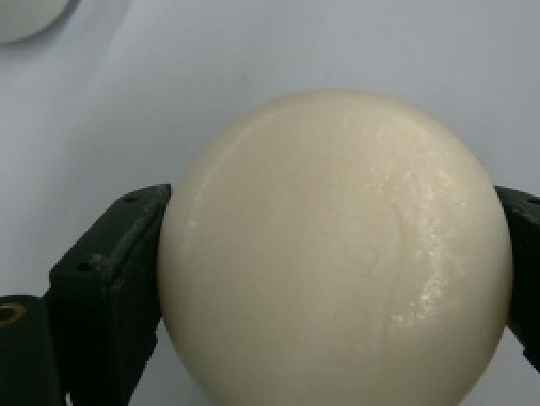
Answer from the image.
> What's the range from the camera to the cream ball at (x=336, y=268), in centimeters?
7.3 cm
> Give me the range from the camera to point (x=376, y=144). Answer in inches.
3.0 in
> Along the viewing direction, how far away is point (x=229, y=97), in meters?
0.144 m
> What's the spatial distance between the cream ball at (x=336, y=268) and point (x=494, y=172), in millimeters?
87 mm
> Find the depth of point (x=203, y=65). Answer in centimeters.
14.6 cm
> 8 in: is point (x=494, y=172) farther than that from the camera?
No
